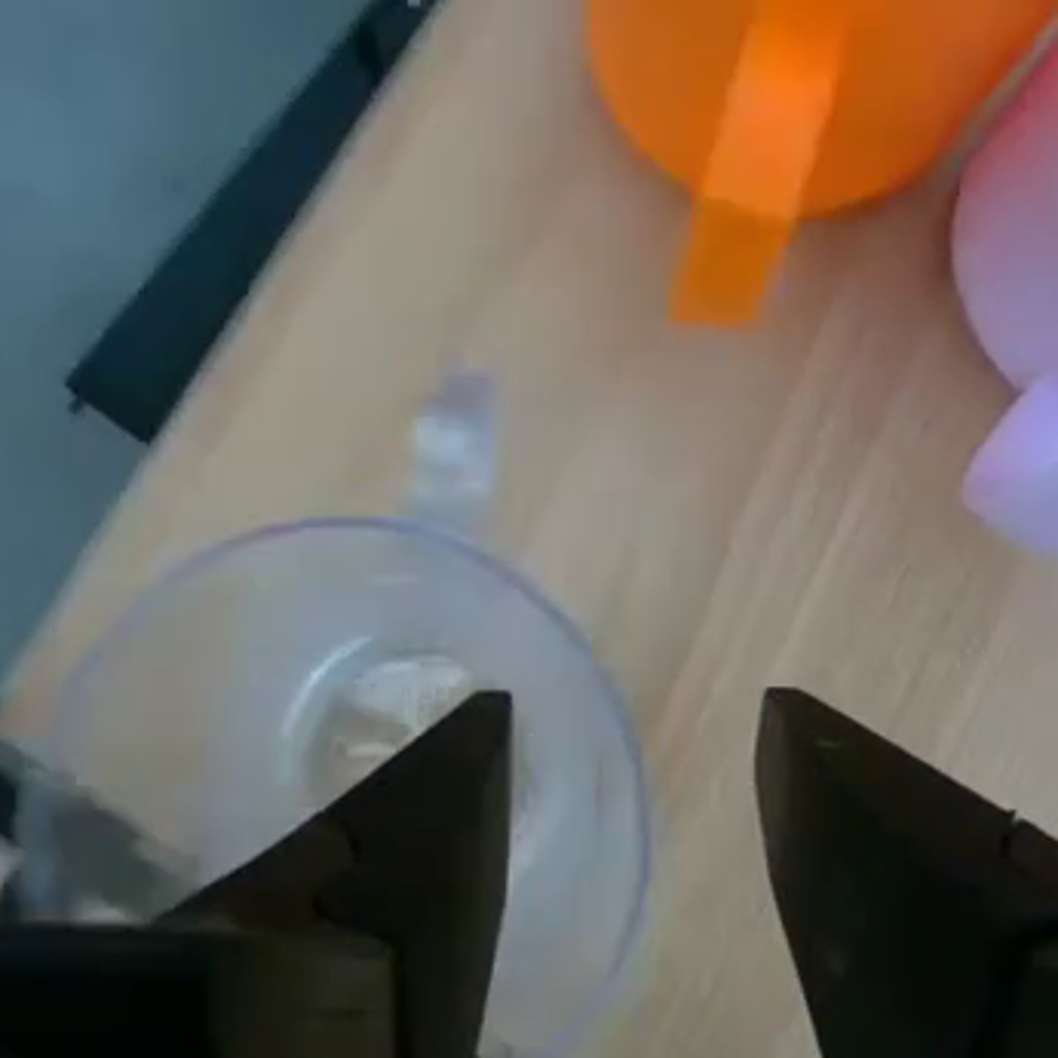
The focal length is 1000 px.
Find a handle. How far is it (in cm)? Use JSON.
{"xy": [783, 81], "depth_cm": 14.7}
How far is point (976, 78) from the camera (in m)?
0.16
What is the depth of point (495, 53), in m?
0.21
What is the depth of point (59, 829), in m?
0.17
